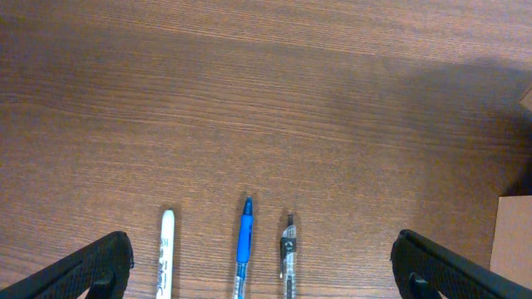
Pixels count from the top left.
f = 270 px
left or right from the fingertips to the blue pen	Left.
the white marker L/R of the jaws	Left.
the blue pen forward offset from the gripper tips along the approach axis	12 cm.
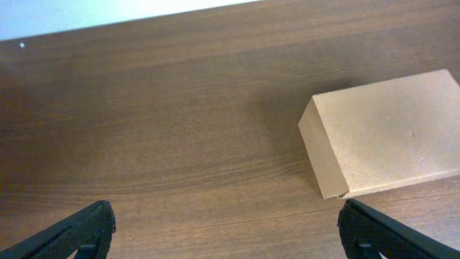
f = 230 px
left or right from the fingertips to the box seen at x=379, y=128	Right.
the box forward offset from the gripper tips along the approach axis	20 cm.
